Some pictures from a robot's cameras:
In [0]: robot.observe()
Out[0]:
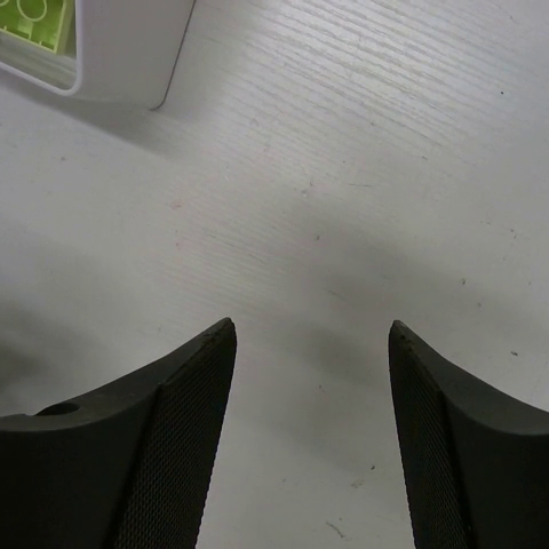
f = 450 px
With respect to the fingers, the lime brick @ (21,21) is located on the left.
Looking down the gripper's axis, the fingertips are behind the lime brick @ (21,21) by 13.6cm.
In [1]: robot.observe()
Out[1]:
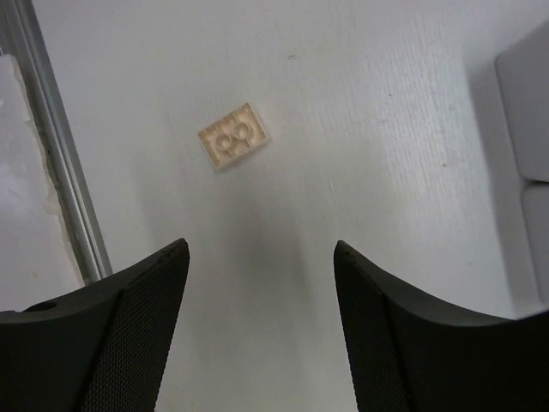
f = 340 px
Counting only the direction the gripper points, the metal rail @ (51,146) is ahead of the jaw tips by 15.1cm.
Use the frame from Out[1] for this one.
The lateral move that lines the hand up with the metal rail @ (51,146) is 19.5cm left.
